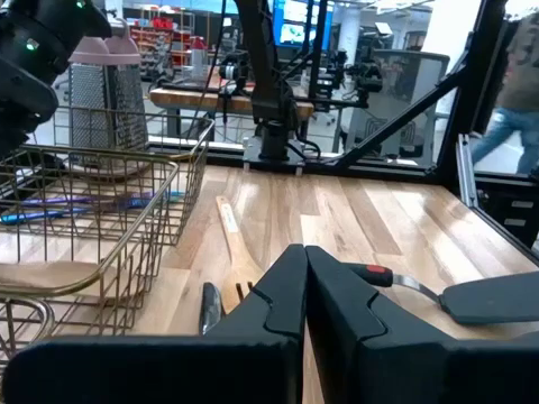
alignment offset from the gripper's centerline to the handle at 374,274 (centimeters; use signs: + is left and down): [-10, 15]
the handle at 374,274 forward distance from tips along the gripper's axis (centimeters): 24
